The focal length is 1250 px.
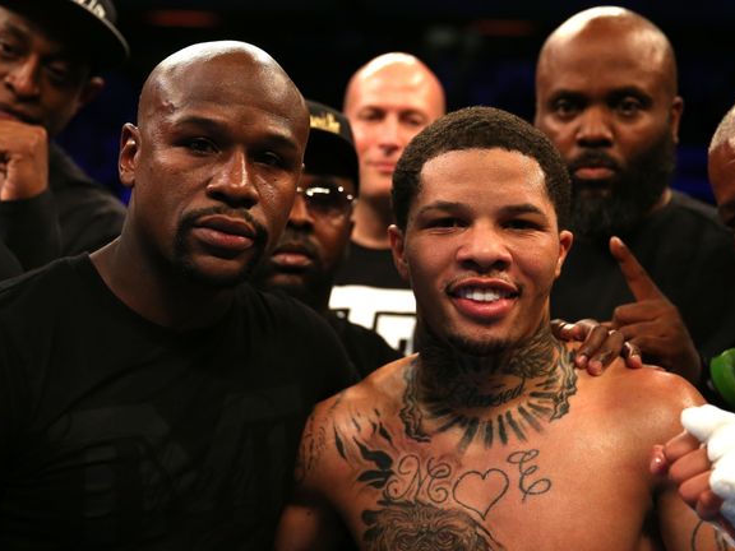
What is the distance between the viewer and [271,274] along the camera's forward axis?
252 cm

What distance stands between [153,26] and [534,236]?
400cm

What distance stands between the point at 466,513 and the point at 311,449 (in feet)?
0.82

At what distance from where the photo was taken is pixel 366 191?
10.6ft

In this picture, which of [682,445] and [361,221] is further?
[361,221]

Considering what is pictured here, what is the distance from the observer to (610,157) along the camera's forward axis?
105 inches

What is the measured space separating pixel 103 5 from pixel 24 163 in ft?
1.41

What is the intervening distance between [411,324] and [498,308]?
1095 millimetres

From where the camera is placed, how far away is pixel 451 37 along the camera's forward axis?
5.37 meters

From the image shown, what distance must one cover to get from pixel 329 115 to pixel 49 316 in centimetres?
107

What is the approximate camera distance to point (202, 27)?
17.8 ft

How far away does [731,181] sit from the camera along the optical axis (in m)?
2.29

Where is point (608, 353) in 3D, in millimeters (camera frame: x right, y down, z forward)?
(351, 115, 1834)

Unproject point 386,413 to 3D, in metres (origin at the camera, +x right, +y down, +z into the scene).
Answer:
(0.03, 0.21, 1.86)

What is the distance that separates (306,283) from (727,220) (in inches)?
32.2

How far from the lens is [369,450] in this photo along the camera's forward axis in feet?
5.97

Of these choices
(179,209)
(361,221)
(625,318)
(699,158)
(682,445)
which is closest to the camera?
(682,445)

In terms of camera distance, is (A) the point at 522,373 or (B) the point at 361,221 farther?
(B) the point at 361,221

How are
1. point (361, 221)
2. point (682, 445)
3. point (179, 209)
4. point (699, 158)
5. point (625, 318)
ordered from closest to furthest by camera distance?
point (682, 445) < point (179, 209) < point (625, 318) < point (361, 221) < point (699, 158)

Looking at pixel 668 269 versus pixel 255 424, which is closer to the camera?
pixel 255 424

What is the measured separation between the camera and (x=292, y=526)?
1.79 meters

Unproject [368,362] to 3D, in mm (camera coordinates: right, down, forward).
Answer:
(1, 160, 2295)

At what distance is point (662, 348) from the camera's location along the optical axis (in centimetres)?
216
